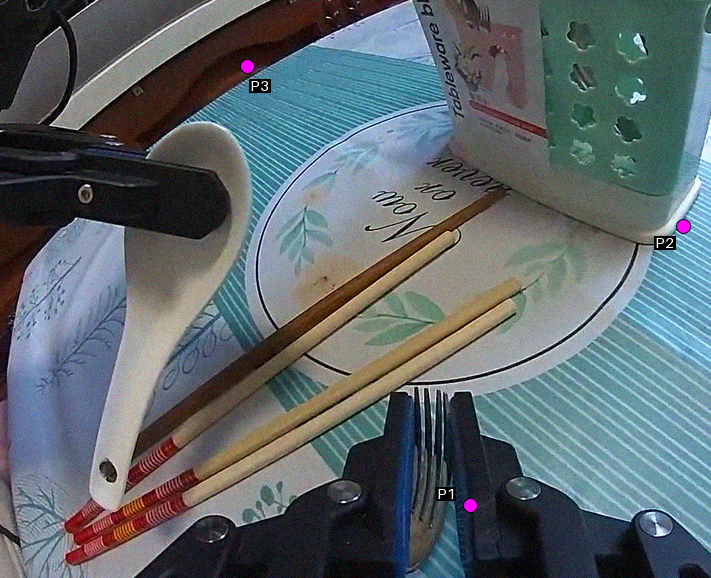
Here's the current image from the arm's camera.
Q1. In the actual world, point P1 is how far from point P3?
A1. 63.9 cm.

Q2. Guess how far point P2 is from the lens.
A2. 15.3 cm.

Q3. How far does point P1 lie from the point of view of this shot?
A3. 7.6 cm.

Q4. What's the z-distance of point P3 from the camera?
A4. 56.6 cm.

